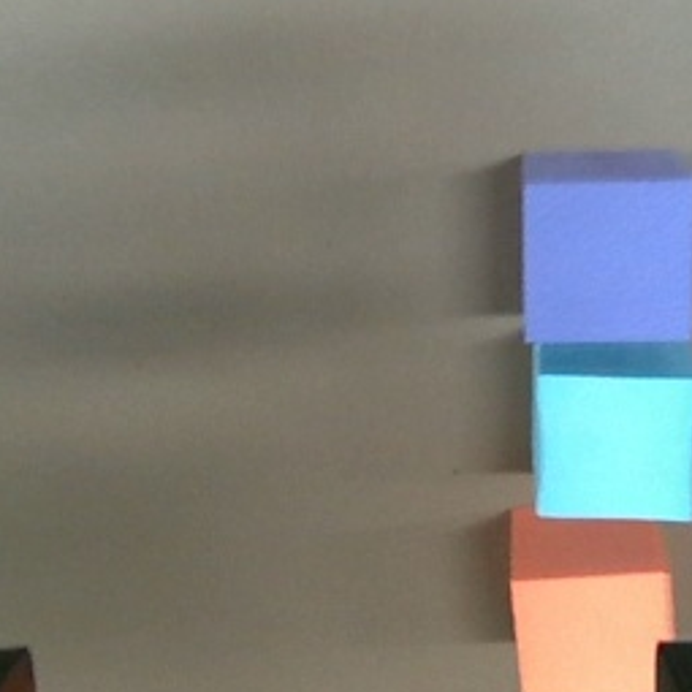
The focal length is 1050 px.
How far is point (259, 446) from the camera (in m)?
0.469
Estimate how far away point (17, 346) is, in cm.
46.3
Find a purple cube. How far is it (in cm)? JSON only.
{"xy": [611, 242], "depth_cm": 36.0}
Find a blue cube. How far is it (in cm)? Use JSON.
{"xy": [620, 435], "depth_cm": 38.9}
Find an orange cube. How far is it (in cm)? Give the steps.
Pixel: (587, 609)
Opposite edges: (511, 607), (674, 607)
Size in pixels = 674 - 511 = 163 px
Real size: about 6.4 cm
Depth = focal length * real size / size in pixels = 1050 * 6.4 / 163 = 41.2 cm
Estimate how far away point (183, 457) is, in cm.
47.4
